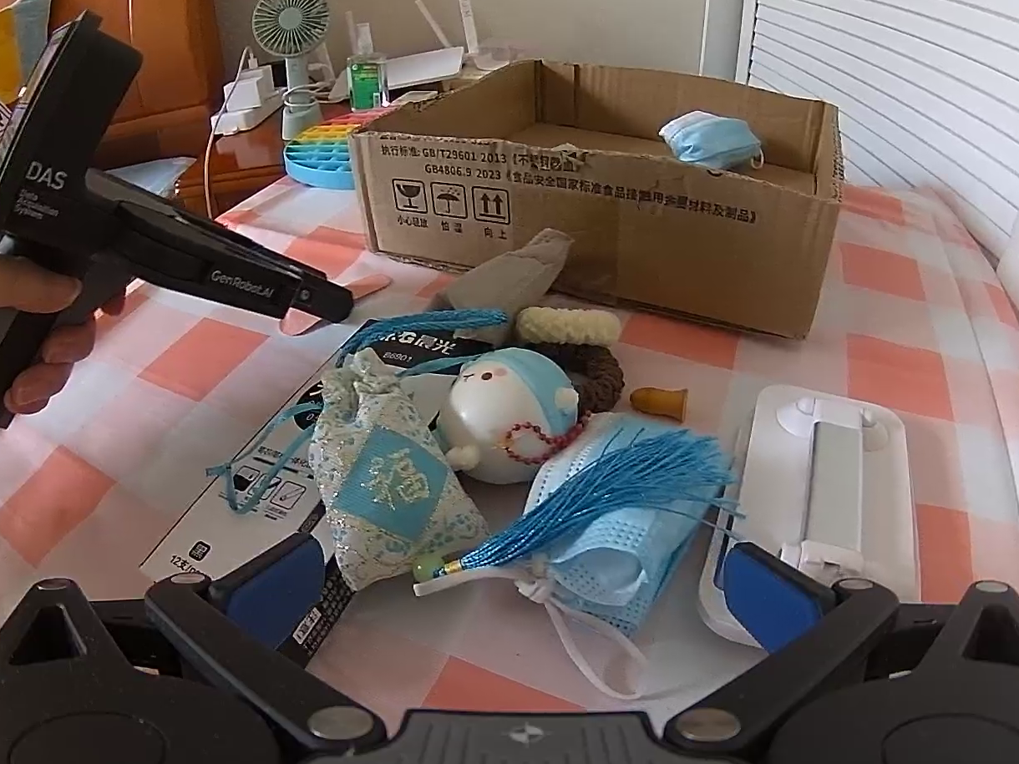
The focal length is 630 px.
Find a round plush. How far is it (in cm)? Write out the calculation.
Location: (507, 408)
Edge pixels: (477, 477), (539, 354)
Size in pixels = √((539 − 477)² + (477 − 354)²) = 138 px
Physical size ≈ 4.8 cm
Depth = focal length × physical size / size in pixels = 630 × 4.8 / 138 = 21.9 cm
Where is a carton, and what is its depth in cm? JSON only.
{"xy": [461, 174], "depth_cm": 29.9}
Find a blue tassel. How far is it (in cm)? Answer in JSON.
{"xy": [661, 473], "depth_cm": 18.2}
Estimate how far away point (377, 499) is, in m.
0.18
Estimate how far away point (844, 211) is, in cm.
40.7
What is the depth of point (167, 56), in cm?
70.0
